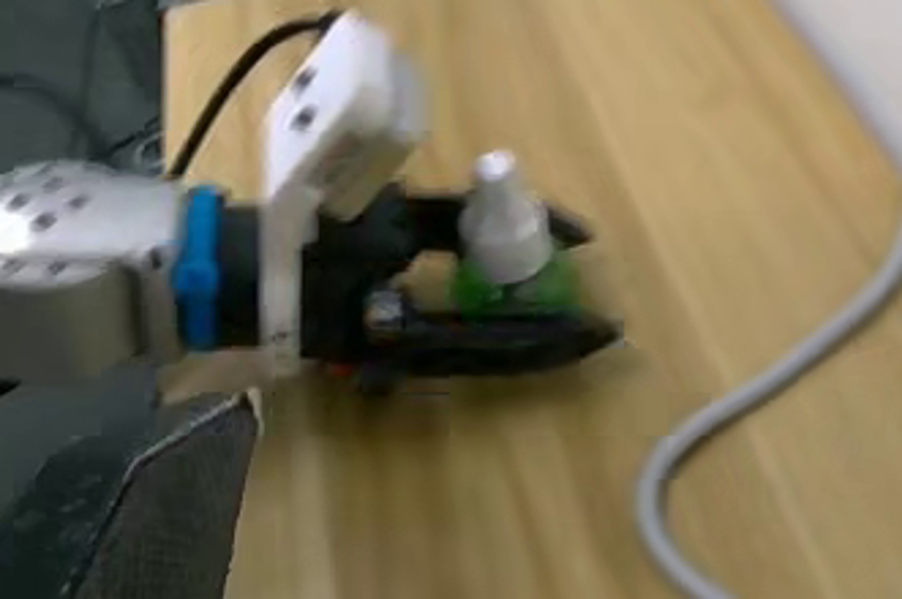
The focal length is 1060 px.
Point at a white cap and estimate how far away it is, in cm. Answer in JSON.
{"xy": [502, 224], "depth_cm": 36.4}
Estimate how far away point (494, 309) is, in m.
0.375
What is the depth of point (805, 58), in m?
0.494
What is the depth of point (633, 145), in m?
0.464
